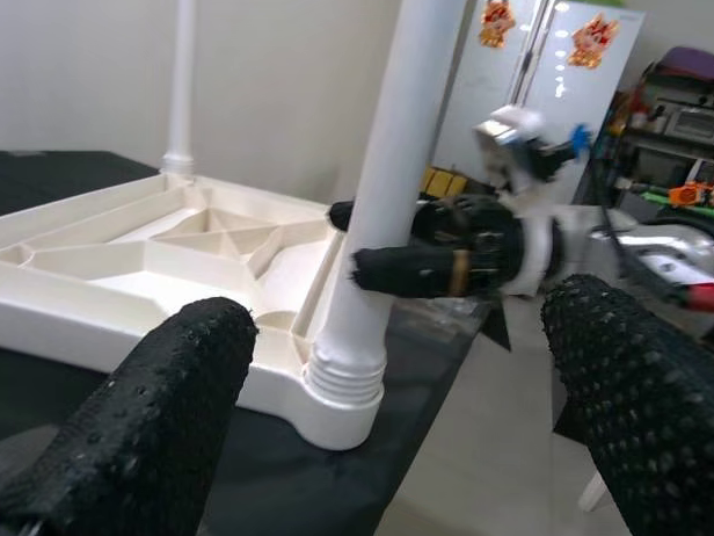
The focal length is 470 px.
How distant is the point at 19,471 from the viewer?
0.828ft

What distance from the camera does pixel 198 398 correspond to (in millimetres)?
72

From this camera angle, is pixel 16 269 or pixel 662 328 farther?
pixel 16 269

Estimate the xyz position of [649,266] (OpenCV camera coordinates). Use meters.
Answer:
(0.180, -0.001, 0.287)

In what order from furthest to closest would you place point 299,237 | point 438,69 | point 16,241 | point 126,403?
point 299,237 > point 16,241 > point 438,69 > point 126,403

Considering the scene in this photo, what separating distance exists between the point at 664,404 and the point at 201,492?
7.0 centimetres

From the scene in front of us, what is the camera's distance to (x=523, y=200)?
31.6 cm

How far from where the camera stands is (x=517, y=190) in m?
0.314

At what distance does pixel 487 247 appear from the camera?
0.984ft

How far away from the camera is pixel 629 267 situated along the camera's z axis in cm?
29.8

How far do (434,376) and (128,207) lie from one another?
1.305 feet

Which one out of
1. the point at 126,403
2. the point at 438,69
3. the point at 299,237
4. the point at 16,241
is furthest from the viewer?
the point at 299,237

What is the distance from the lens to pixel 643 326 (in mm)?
76

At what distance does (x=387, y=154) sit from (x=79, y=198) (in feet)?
1.220

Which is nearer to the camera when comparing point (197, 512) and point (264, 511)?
point (197, 512)

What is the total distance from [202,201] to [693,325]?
0.634 metres

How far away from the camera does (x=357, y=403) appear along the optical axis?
32.2cm

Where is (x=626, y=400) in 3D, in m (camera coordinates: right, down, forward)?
(0.042, 0.021, 0.073)

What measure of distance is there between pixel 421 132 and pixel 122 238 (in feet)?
1.296

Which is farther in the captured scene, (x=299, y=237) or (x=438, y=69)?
(x=299, y=237)

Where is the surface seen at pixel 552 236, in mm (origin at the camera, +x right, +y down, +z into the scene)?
(130, -21, 313)

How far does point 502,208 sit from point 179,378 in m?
0.279

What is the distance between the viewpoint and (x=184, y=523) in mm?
67
